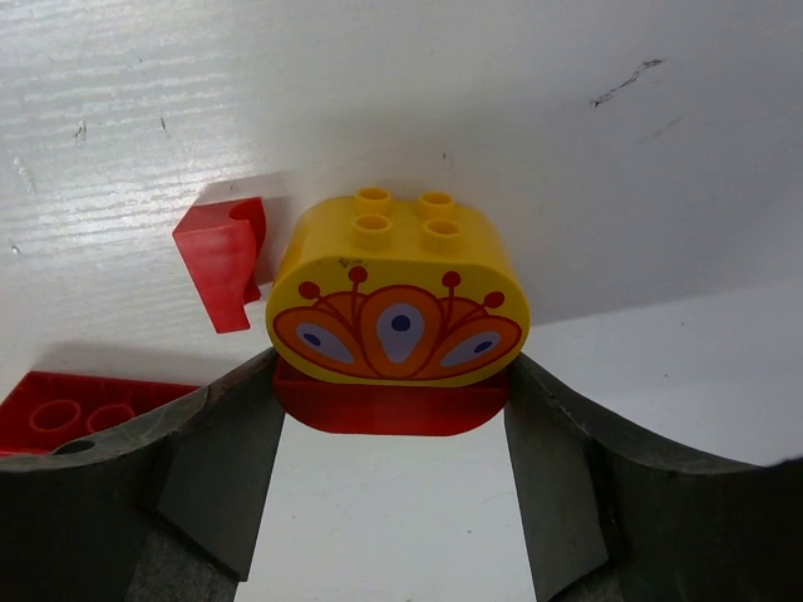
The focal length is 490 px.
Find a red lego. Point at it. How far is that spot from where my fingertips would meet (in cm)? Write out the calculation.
Where the fingertips would meet: at (393, 359), depth: about 14.9 cm
Red lego: at (218, 237), depth: about 11.9 cm
Forward = object depth - fingertip depth = 11.9 - 14.9 = -3.0 cm
Right of the fingertips: about -4.1 cm
Down from the fingertips: about -3.3 cm
Distance = sqrt(forward^2 + right^2 + down^2) = sqrt((-3.0)^2 + (-4.1)^2 + (-3.3)^2) = 6.1 cm
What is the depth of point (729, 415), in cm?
19.4
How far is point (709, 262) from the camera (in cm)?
15.2
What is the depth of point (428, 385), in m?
0.128
